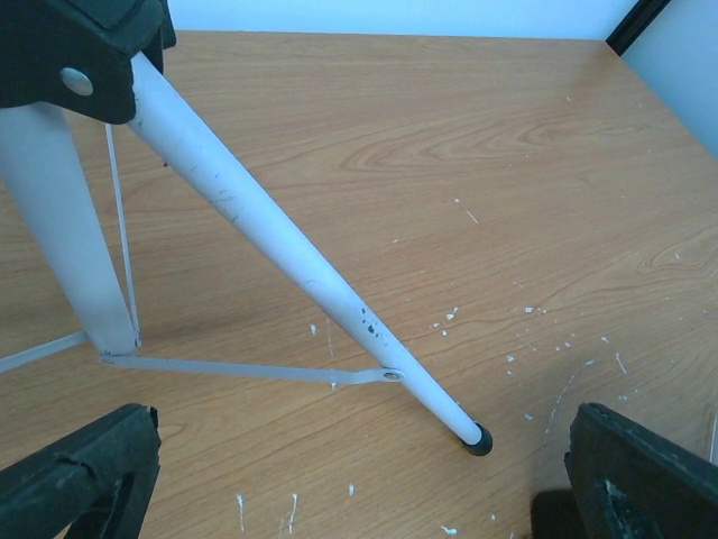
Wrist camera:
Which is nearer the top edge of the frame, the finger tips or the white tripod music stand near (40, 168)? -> the white tripod music stand near (40, 168)
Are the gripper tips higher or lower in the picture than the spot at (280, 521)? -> higher
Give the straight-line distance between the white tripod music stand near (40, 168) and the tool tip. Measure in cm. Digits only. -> 10.3
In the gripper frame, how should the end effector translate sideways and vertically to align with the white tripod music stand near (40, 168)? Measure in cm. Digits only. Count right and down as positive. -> [-8.2, -4.9]
